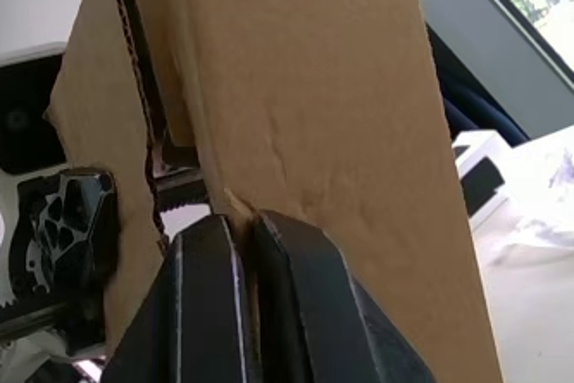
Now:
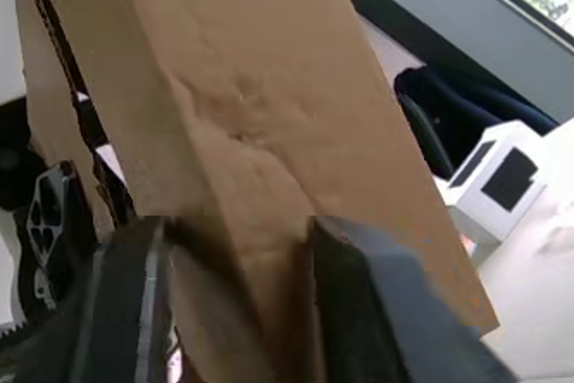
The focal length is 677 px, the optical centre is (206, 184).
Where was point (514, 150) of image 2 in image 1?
[485, 159]
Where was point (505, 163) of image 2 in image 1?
[475, 169]
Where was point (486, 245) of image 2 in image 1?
hidden
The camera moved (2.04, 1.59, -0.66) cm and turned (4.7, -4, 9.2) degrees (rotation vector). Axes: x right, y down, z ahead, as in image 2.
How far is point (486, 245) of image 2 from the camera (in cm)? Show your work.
Match in image 1: hidden, so can't triangulate
Estimated depth: about 72.7 cm
